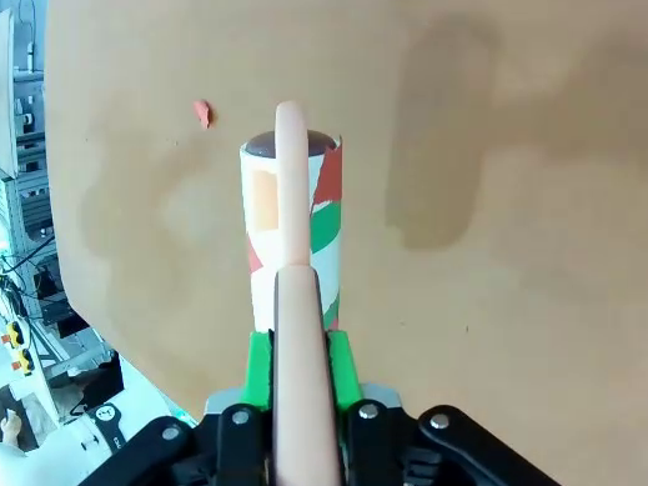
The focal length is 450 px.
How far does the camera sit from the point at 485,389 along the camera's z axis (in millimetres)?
283

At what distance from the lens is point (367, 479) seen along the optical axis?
8.6cm

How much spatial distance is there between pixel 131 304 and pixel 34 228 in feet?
4.297

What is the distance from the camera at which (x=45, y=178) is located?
1.444m

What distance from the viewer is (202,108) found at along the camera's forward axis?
38.5 centimetres

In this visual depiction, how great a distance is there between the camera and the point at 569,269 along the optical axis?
231 millimetres

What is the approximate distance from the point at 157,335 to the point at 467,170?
1.481ft

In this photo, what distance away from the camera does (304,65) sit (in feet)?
1.014

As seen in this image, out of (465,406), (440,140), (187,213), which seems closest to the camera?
(440,140)

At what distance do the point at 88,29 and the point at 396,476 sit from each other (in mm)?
616

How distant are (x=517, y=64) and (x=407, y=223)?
4.81 inches

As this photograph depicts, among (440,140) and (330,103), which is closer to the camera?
(440,140)

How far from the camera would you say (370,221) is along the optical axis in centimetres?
30.9

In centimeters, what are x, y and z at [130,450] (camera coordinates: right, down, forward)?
(-4.6, 4.9, 9.2)

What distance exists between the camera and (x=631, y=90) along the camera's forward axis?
185mm

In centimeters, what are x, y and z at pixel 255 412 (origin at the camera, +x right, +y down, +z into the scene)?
(-1.7, 4.3, 10.8)

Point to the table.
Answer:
(558, 199)

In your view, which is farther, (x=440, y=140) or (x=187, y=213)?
(x=187, y=213)
